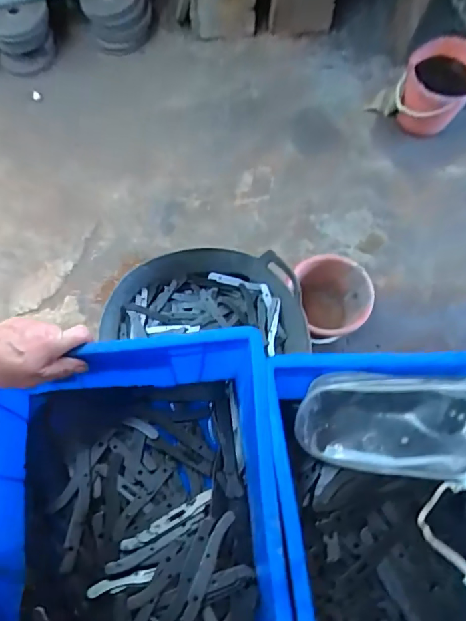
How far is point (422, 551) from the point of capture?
47.8 cm

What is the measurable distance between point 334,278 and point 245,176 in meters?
0.463

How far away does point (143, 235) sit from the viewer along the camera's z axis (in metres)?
1.382

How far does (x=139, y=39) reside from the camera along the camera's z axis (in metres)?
1.638

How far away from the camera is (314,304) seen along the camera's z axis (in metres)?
1.352

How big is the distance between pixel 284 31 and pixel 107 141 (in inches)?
27.31

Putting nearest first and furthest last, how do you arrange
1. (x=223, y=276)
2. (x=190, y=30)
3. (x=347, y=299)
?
(x=223, y=276) → (x=347, y=299) → (x=190, y=30)

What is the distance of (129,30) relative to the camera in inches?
63.12

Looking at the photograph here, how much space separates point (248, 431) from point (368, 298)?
0.758 metres

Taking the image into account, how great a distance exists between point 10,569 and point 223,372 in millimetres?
330

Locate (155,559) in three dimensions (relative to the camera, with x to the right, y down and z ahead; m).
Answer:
(-0.086, 0.277, 0.446)

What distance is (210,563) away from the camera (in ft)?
1.475

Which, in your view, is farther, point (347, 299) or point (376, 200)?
point (376, 200)

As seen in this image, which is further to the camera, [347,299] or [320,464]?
[347,299]

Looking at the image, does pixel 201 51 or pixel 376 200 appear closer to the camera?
pixel 376 200

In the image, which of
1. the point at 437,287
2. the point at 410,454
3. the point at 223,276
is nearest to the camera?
the point at 410,454

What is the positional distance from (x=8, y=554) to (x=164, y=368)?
26.4 centimetres

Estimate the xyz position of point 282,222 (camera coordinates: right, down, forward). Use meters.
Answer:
(0.141, -0.253, 1.430)

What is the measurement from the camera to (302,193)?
1455 millimetres

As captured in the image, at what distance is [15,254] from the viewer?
1344 millimetres

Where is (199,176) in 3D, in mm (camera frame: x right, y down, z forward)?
(-114, -409, 1480)

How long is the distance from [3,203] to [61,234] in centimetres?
28.3

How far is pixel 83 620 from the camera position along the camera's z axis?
1.357 ft
